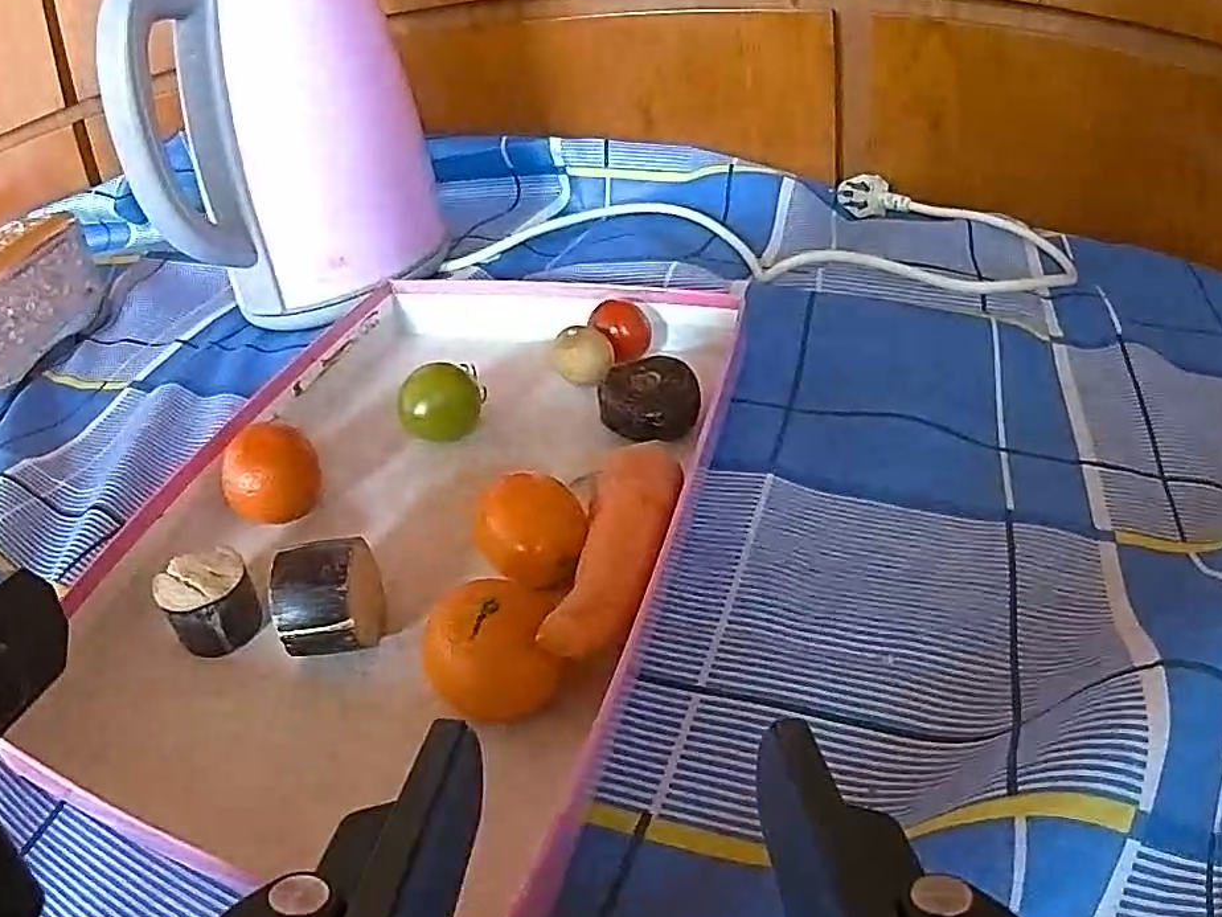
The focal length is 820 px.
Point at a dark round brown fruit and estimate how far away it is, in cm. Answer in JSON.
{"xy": [646, 401], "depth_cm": 31.0}
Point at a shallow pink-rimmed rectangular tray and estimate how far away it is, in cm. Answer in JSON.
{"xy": [234, 765], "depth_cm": 21.1}
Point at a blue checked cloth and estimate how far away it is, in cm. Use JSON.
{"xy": [1204, 598], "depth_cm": 21.1}
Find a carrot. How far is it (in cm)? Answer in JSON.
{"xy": [638, 484], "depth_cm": 24.9}
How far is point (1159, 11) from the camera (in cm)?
36.4
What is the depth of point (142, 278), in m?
0.555
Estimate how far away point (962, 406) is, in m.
0.330
